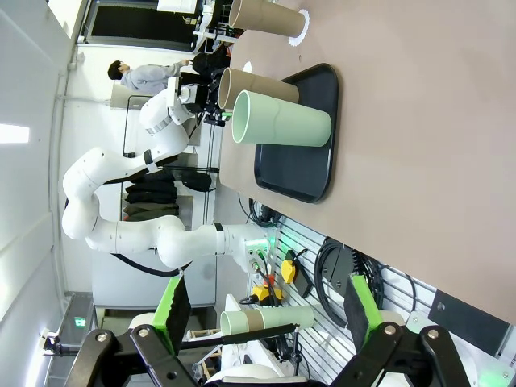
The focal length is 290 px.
- I'm curious how wide the cup @ x=264, y=118 is. [cm] No need to be exact. Spell it out.
- Seven centimetres.
- I'd like the real length of the cup @ x=264, y=118, please. [cm] No need to be exact. Spell it out.
- Seventeen centimetres.
- Can you tell me whether the white coaster @ x=294, y=42 or the cup @ x=264, y=118 is closer to the camera?
- The cup.
- I want to know how far the white coaster @ x=294, y=42 is from the cup @ x=264, y=118. [cm] No need to be exact. Spell it out.
- Thirty-two centimetres.
